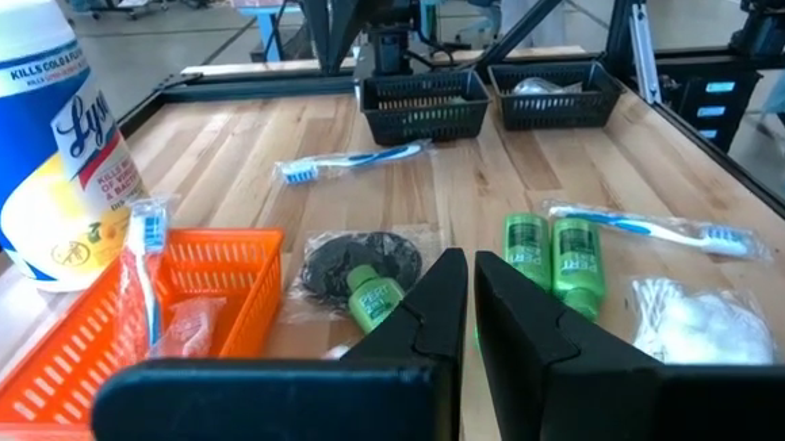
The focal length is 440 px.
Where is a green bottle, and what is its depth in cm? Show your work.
Pixel: (578, 265)
Edges: (552, 269), (602, 269)
Size in pixels = 602 - 552 = 50 px
Real size ≈ 3.7 cm
Depth = focal length · real size / size in pixels = 440 · 3.7 / 50 = 32.6 cm
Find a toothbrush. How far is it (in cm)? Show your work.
Pixel: (301, 171)
Edges: (282, 175), (425, 146)
Size in pixels = √((425 - 282)² + (175 - 146)²) = 146 px
Real size ≈ 16.9 cm
Depth = focal length · real size / size in pixels = 440 · 16.9 / 146 = 50.9 cm
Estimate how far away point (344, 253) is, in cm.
36.1
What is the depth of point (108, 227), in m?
0.347
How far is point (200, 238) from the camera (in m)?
0.328
